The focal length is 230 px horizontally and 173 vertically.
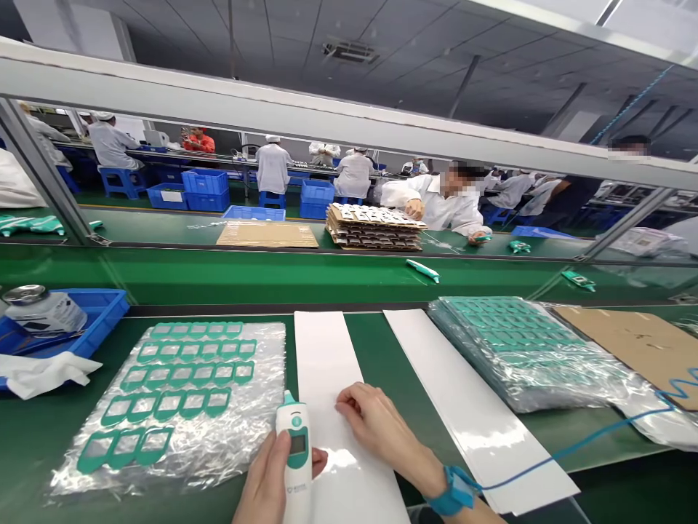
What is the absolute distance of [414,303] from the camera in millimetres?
603

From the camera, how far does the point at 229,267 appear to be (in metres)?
0.69

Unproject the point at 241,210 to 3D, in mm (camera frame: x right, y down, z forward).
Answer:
(-858, -541, 1707)

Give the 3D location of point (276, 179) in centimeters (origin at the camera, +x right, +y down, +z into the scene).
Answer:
(-99.9, -150.6, 298.0)

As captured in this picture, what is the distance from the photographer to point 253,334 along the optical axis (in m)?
0.41

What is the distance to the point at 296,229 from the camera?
0.99 metres

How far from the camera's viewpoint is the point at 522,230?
2552 millimetres

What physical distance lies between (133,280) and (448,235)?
5.047 feet

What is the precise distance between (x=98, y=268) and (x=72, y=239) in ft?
0.53

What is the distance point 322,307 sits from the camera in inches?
21.24

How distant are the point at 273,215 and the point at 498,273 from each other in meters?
1.60

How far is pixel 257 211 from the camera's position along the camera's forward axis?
1.76 m

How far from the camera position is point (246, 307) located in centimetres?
48.5

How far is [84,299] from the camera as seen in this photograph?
389mm

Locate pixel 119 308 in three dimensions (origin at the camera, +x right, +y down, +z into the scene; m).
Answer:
(-0.446, 0.120, 0.396)

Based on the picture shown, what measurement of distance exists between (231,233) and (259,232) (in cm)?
10.7
